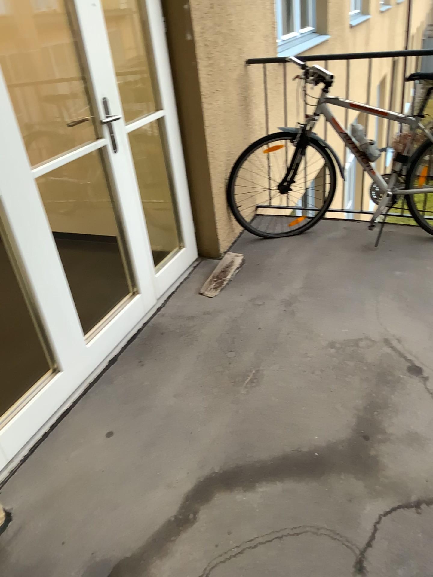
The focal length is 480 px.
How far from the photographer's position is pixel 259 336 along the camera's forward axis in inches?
89.3

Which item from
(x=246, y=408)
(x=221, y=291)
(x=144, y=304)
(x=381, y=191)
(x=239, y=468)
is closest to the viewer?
(x=239, y=468)

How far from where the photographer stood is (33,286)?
5.91 ft

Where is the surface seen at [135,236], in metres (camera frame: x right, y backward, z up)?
(-0.39, -2.30, 0.22)

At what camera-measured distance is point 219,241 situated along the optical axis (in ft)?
9.75

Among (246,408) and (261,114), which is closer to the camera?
(246,408)

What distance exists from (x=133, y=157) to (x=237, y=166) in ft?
2.14

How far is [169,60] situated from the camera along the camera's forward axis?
251 cm

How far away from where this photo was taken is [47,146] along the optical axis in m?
3.28

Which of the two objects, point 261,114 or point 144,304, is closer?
point 144,304

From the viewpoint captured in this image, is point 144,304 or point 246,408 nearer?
point 246,408

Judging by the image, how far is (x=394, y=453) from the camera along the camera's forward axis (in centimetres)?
161

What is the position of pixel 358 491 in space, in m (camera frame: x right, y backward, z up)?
(0.45, -1.51, -0.66)

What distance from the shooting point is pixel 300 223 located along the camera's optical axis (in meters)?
3.22

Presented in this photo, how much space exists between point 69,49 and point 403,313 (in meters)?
2.39

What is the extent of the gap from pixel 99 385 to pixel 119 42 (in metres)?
1.84

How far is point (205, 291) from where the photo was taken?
8.74ft

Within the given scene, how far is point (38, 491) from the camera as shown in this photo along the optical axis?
1.64m

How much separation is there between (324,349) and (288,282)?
24.4 inches

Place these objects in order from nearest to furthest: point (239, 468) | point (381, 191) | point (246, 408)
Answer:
point (239, 468) < point (246, 408) < point (381, 191)

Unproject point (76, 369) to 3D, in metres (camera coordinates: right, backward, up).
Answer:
(-0.58, -2.00, -0.37)

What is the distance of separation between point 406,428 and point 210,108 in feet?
6.23

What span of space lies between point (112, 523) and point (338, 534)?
690mm
